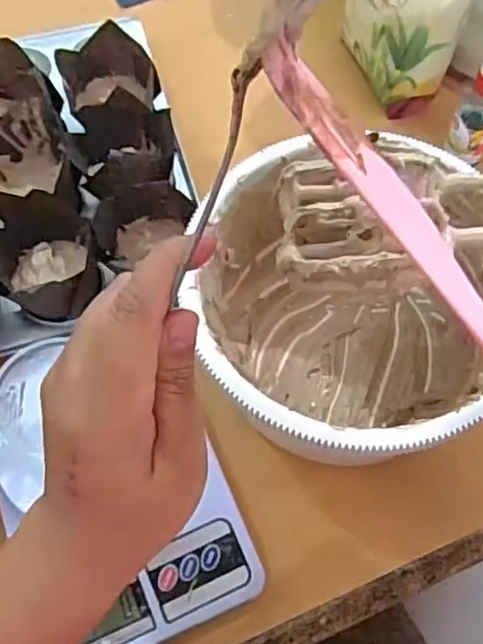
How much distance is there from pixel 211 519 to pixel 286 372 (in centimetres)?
11.6

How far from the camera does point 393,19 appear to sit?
1.665ft

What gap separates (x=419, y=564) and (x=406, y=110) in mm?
396

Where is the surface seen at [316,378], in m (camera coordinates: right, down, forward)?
(0.054, 0.040, 0.444)

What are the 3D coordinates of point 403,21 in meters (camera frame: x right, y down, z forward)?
(0.128, -0.236, 0.502)

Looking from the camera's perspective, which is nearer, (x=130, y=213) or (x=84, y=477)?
(x=84, y=477)

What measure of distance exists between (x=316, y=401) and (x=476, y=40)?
0.393 m

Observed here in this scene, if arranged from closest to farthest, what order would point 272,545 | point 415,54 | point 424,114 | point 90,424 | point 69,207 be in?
point 90,424, point 272,545, point 69,207, point 415,54, point 424,114

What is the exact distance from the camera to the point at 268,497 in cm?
41.8

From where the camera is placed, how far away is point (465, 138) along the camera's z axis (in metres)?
0.517

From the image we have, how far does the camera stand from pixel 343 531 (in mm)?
407

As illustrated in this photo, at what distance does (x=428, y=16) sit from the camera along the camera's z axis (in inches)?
19.59

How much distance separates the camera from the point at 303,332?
46.3 cm

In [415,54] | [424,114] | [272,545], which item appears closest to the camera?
[272,545]

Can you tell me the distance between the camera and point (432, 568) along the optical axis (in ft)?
1.313

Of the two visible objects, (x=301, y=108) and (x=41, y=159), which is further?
(x=41, y=159)

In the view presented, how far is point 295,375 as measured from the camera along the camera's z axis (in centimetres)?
44.6

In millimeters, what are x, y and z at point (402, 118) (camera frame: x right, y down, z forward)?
(148, -186, 580)

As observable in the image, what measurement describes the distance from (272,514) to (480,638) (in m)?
0.383

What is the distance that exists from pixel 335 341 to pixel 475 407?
15.3cm

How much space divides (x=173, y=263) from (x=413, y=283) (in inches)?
11.97

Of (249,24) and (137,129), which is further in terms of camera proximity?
(249,24)

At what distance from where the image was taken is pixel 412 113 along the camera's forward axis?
578mm
